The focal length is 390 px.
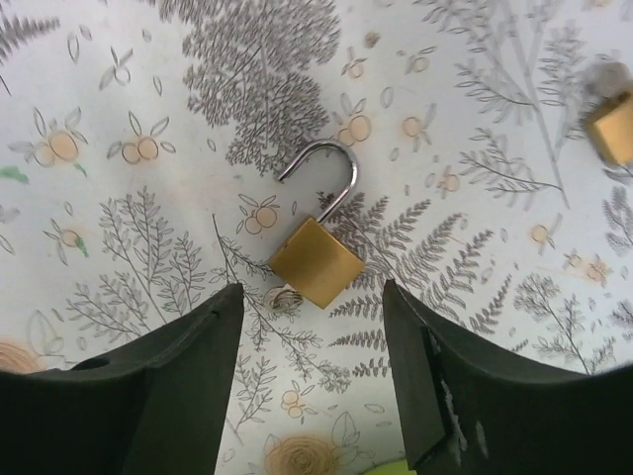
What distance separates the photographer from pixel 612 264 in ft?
0.676

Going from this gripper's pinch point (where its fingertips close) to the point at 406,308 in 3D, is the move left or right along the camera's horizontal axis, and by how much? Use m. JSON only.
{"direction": "right", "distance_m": 0.028}

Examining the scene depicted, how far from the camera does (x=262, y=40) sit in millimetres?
163

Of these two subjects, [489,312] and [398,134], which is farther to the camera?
[489,312]

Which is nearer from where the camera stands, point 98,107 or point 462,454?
point 462,454

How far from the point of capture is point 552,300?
21.0cm

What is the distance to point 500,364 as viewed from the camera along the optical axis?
2.87 inches

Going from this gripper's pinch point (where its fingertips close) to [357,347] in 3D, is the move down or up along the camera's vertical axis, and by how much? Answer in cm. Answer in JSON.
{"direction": "down", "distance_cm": 3.8}

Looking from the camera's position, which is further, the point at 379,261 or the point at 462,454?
the point at 379,261

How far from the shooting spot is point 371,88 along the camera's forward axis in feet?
0.563

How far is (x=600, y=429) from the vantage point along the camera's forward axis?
4.1 cm

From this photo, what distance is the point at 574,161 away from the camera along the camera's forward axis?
0.188 metres

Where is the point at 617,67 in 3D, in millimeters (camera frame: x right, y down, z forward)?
(137, -79, 175)

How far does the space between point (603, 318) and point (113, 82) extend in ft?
0.907

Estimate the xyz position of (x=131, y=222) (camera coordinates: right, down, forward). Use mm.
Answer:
(-88, -9, 183)

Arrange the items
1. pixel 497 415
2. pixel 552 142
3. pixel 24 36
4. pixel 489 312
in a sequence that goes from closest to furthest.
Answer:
pixel 497 415 < pixel 24 36 < pixel 552 142 < pixel 489 312

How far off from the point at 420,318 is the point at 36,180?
177 millimetres

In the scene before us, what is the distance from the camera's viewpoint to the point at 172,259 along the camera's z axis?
0.622 ft

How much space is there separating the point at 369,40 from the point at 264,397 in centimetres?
18.8

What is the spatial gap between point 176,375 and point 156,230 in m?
0.120

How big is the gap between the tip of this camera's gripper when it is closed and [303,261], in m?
0.034

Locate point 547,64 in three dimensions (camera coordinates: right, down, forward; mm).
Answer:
(104, -80, 173)

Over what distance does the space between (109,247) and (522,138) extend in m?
0.204

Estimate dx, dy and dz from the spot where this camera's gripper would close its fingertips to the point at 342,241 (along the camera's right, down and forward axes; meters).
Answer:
(0.014, -0.019, 0.043)

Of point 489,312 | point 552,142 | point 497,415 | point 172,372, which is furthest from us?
point 489,312

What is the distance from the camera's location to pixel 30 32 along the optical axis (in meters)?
0.156

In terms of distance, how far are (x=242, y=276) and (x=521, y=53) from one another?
0.165m
